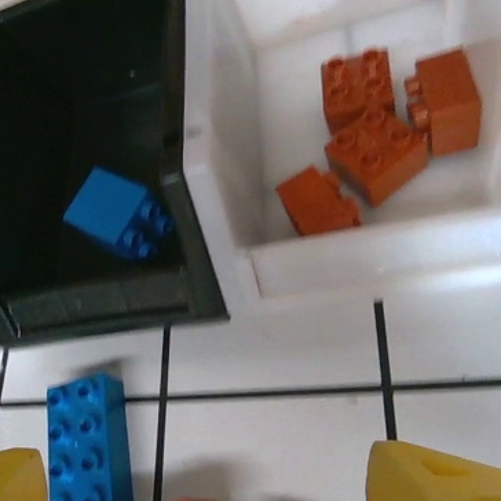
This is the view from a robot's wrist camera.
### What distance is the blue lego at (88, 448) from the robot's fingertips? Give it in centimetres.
15.8

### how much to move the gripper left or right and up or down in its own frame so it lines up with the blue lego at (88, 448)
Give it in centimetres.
left by 4.7, down by 10.2

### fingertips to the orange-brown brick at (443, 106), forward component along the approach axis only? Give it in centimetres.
15.7

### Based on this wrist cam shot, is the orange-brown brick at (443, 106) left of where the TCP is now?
no

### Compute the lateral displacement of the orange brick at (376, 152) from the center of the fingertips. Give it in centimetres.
right by 7.6

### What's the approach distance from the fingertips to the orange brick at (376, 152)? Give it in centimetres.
16.2

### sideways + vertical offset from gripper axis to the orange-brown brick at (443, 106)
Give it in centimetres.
right by 9.9, up by 3.6

